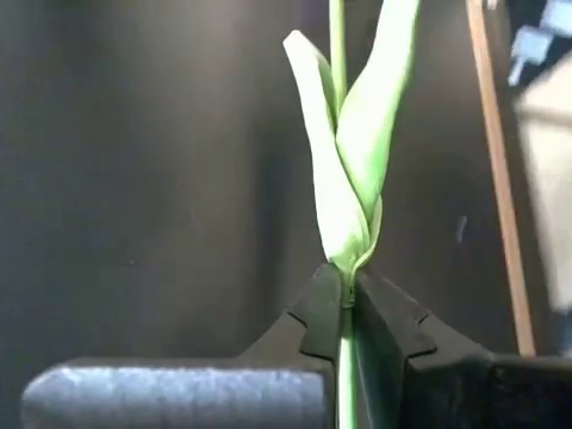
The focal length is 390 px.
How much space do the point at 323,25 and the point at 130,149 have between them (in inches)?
5.17

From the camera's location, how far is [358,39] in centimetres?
22.7

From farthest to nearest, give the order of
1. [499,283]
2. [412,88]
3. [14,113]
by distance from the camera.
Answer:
[412,88]
[499,283]
[14,113]

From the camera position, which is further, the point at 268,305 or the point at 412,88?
the point at 412,88

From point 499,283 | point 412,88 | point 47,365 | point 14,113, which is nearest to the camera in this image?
point 47,365

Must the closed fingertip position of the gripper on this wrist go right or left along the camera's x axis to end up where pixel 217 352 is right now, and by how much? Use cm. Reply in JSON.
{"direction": "left", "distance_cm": 4.5}

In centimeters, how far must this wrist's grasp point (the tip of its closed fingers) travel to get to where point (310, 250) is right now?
6.8

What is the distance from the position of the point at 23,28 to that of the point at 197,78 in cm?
7.9

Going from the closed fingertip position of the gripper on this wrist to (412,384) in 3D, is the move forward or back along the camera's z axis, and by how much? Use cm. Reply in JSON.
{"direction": "back", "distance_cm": 5.3}

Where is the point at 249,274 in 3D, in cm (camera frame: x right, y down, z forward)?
(-1.5, 2.6, 16.7)

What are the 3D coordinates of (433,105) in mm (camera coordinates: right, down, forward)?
(87, -64, 221)

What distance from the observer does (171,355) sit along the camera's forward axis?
0.151m

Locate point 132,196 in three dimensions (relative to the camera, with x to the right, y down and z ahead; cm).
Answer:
(-6.5, -0.8, 16.8)

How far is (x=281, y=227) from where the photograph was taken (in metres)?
0.177

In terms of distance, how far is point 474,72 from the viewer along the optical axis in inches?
9.38

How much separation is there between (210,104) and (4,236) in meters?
0.101

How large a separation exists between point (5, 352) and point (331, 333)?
0.133 meters

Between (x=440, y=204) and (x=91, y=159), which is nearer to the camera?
(x=91, y=159)

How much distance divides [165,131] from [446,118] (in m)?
0.155

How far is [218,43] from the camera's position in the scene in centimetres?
20.4

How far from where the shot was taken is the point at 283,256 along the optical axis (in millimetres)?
172

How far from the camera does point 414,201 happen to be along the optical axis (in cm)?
19.6

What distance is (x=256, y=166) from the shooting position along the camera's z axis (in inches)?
7.27

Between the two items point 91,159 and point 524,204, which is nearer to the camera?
point 91,159

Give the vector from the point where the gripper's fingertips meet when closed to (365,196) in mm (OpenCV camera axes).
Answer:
(5, -25, -1)

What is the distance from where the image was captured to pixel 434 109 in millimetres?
221
